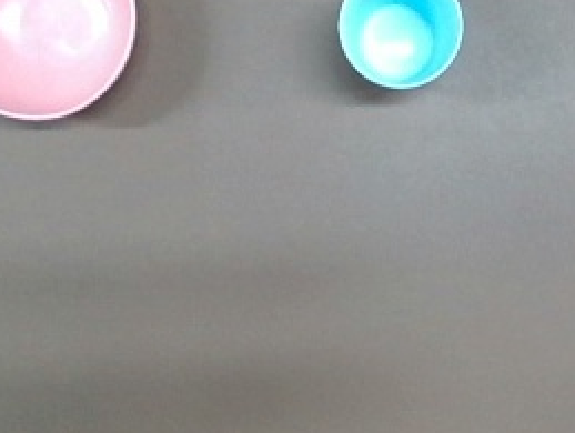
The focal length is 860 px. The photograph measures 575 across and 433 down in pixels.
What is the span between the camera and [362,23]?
59.4 cm

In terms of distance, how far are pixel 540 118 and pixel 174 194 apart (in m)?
0.268

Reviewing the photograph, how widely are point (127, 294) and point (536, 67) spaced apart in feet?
1.100

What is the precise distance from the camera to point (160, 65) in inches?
24.60

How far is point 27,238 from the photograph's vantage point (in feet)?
2.109

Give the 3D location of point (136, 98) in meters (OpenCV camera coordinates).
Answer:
(-0.104, -0.083, 0.628)

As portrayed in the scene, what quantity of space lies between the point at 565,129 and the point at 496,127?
0.164ft

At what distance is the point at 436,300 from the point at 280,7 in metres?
0.236

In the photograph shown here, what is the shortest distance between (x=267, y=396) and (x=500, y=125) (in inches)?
10.20

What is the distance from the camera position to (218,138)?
2.049ft

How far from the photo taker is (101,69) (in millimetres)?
615

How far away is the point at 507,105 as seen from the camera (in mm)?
602

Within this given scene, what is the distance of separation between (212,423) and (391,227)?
0.637 ft

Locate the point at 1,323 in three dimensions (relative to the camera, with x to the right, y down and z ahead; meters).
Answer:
(-0.203, 0.077, 0.649)

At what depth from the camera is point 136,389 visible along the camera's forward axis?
25.31 inches

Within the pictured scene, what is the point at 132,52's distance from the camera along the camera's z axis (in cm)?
62.6

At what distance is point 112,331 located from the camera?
642 mm

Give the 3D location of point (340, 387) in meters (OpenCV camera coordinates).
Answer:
(0.040, 0.125, 0.627)
